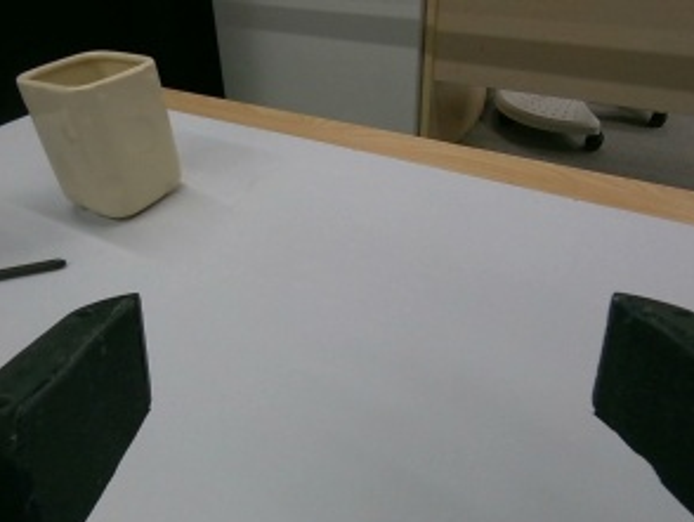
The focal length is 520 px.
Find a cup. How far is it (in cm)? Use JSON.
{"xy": [90, 93], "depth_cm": 34.4}
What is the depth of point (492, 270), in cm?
33.6
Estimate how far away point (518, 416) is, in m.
0.248
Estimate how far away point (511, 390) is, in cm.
26.0
